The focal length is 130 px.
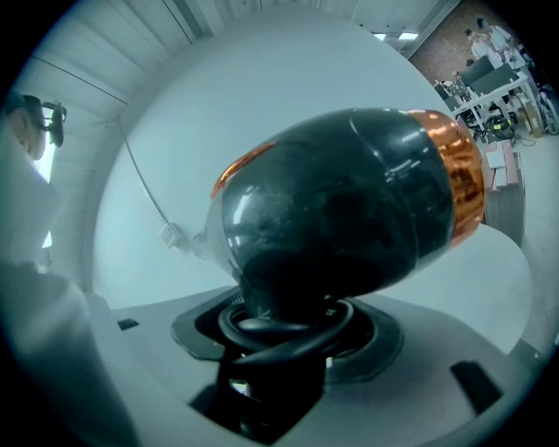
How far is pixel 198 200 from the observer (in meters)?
0.498

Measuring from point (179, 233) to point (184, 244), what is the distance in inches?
2.12

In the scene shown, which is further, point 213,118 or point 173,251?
point 173,251

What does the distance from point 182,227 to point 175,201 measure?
124mm

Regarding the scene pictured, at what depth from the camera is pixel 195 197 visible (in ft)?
1.632

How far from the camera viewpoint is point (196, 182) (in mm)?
489

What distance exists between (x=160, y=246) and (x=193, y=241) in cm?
22.8

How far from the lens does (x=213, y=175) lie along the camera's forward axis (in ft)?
1.586

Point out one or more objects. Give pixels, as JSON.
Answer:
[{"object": "hair dryer", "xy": [350, 210]}]

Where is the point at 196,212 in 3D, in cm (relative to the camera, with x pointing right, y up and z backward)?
(-36.1, 3.9, -50.5)

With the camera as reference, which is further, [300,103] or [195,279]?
[195,279]

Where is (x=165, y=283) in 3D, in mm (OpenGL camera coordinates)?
(-634, -339, -549)

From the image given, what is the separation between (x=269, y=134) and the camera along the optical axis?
455 millimetres

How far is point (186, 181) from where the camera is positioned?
489 millimetres

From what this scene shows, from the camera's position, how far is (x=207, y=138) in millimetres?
463

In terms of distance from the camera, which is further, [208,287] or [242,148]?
[208,287]

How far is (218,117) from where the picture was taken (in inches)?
17.68

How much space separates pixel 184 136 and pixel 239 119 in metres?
0.272
